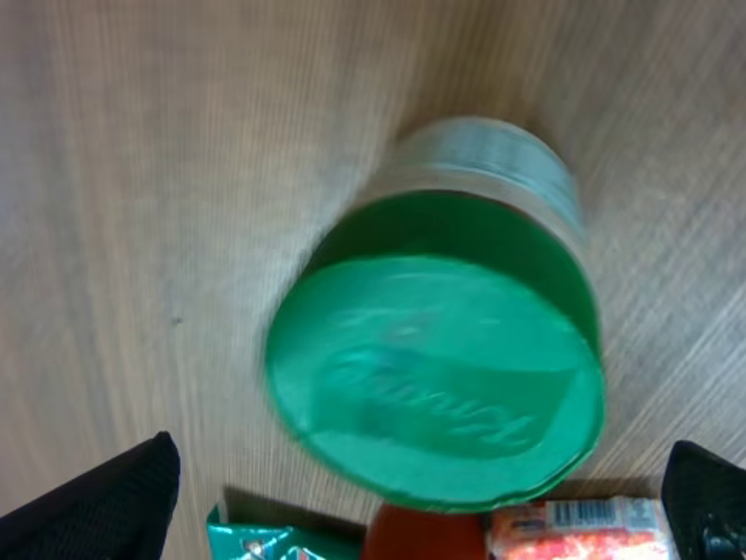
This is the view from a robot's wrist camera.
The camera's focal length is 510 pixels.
Question: Would lining up on the packet near (569, 529) mean heading right? Reply YES or NO.
Answer: YES

Question: Forward gap along the gripper's axis between gripper tips and the packet near (569, 529)? A rough figure will do. Write numbers in words.
Answer: three inches

